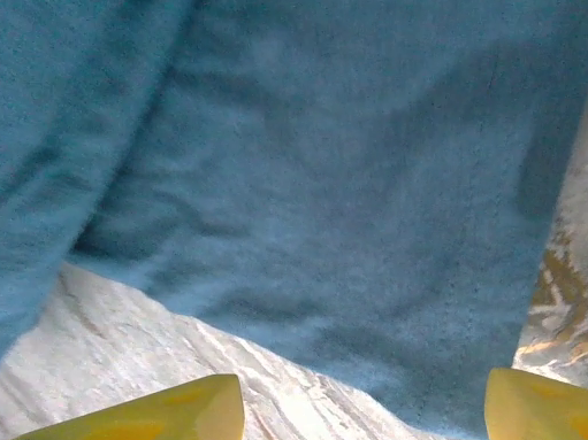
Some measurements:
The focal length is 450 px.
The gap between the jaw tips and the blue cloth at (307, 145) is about 6 centimetres.
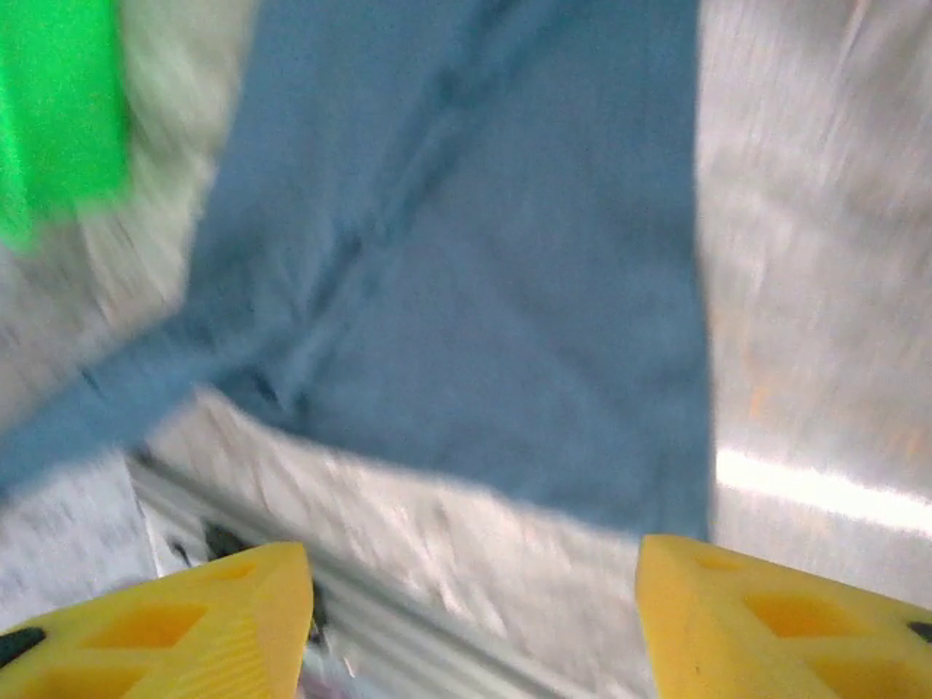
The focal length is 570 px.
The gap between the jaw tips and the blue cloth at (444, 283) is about 22 centimetres.
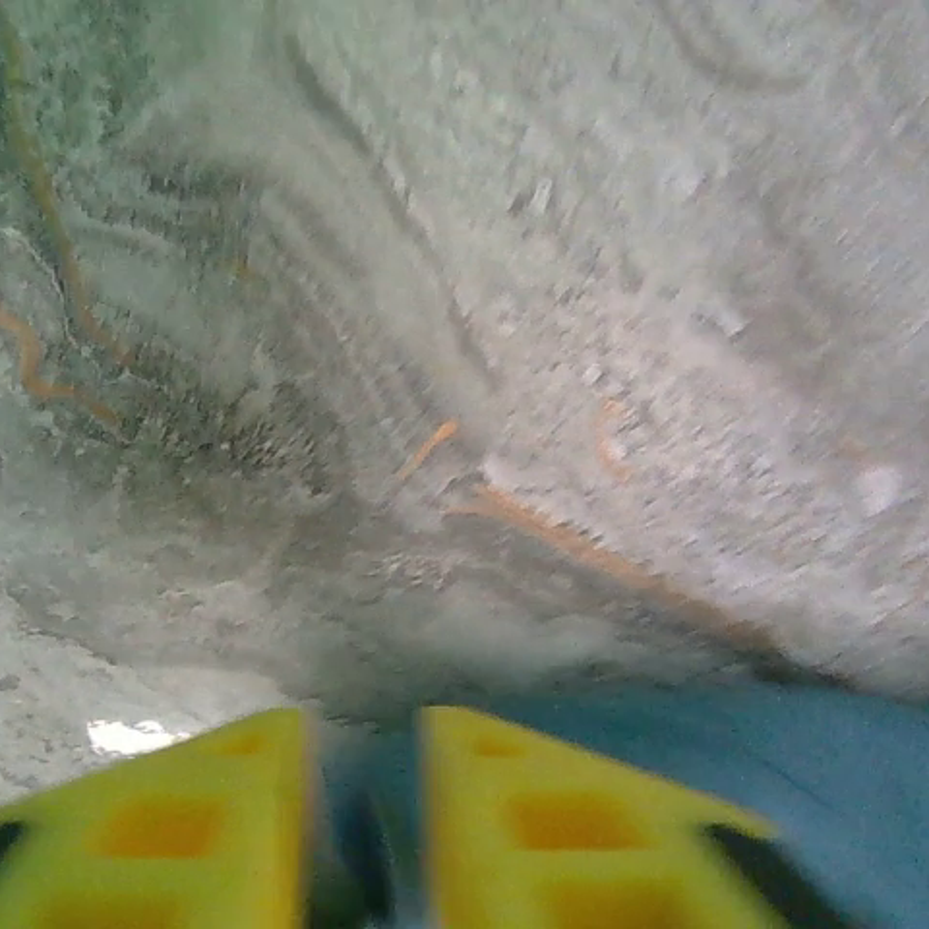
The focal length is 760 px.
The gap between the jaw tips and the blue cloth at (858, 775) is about 11 centimetres.
